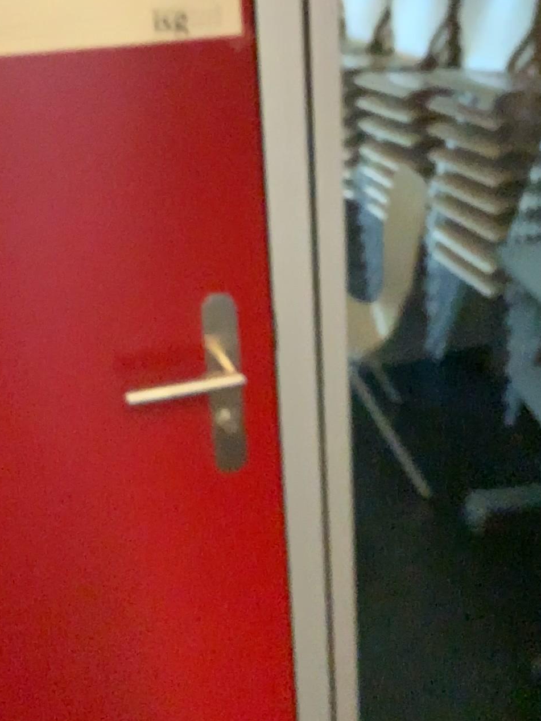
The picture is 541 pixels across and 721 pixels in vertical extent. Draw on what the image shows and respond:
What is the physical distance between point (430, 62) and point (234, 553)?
2078 mm

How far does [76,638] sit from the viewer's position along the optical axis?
1.17 m

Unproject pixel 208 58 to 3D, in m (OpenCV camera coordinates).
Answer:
(-0.06, -0.30, 0.92)

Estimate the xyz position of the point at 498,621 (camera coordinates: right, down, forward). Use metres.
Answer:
(0.52, 0.59, 2.15)

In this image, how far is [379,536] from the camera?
2.46m

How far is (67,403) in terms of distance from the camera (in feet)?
3.38

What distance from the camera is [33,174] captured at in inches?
35.9

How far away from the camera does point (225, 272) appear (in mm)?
1023

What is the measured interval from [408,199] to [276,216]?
2.11 m

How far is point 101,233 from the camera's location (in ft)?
3.15

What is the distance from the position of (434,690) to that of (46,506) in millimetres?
1211

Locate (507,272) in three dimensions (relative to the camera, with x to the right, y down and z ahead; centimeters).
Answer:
(68, -25, 264)

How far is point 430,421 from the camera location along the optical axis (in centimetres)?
293

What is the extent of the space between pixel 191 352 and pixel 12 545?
0.30m

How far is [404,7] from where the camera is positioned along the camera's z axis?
3.37m

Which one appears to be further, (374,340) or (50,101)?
(374,340)

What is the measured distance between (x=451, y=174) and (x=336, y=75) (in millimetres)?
1904

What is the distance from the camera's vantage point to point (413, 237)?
10.2ft

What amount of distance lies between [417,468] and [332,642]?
1.43 meters
